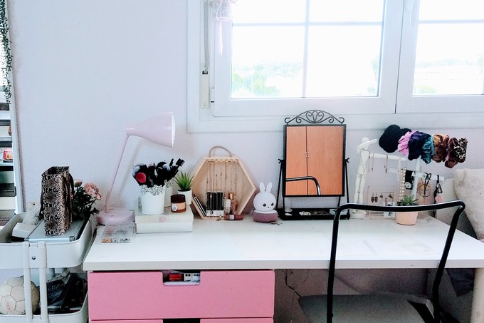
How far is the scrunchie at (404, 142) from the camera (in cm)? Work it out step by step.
Endpoints: (409, 130), (404, 156)
Physical span ≈ 10.6 cm
Span in pixels = √((409 - 404)² + (156 - 130)²) = 26 px
Focal length ≈ 550 px
Distance = focal length · physical span / span in pixels = 550 · 10.6 / 26 = 224.2 cm
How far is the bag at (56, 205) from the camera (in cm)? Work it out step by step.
Endpoints: (57, 166), (55, 236)
Physical span ≈ 26.0 cm
Span in pixels = √((57 - 55)² + (236 - 166)²) = 70 px
Distance = focal length · physical span / span in pixels = 550 · 26.0 / 70 = 204.3 cm
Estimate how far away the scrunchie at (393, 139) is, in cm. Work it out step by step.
Endpoints: (406, 128), (388, 153)
Physical span ≈ 13.0 cm
Span in pixels = √((406 - 388)² + (153 - 128)²) = 31 px
Distance = focal length · physical span / span in pixels = 550 · 13.0 / 31 = 230.6 cm
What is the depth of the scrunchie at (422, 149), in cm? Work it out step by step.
Endpoints: (426, 133), (426, 163)
Physical span ≈ 12.4 cm
Span in pixels = 163 - 133 = 30 px
Distance = focal length · physical span / span in pixels = 550 · 12.4 / 30 = 227.3 cm
